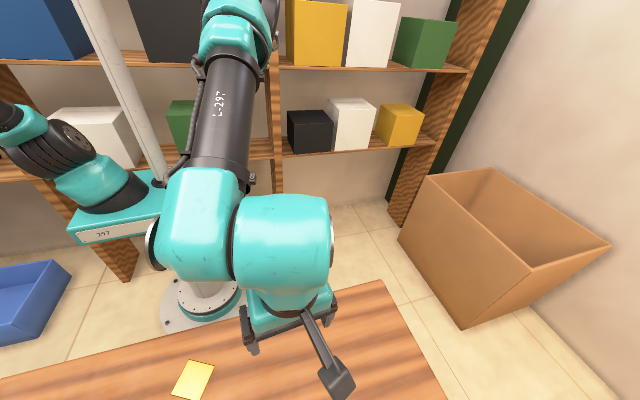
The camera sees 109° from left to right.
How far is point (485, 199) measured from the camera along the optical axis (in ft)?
5.341

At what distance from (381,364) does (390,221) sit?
5.105 feet

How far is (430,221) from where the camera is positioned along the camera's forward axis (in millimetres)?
1434

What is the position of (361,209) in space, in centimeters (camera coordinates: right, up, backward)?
(37.4, -8.6, -206.8)

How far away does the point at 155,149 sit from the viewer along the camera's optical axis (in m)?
0.763

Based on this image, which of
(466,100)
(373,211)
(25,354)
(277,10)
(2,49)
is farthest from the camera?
(373,211)

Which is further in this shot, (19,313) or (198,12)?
(19,313)

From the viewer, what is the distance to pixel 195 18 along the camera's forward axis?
742mm

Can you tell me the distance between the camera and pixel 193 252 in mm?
169

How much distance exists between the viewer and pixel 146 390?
44.4cm

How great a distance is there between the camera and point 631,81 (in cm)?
97.6

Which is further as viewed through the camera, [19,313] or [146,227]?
[19,313]

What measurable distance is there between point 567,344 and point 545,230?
0.665m

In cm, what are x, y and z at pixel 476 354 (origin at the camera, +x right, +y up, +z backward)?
(84.7, -83.6, -124.3)

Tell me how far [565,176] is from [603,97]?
0.384 metres

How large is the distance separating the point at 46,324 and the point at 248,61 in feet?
5.982

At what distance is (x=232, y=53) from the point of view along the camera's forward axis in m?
0.249

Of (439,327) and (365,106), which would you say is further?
(439,327)

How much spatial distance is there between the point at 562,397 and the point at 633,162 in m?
1.153

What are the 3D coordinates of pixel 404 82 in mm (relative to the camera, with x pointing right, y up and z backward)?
(555, 771, -1508)

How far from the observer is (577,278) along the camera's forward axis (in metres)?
1.233

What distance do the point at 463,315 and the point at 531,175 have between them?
920 mm

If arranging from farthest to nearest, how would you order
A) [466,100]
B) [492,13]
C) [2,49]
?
[466,100]
[492,13]
[2,49]
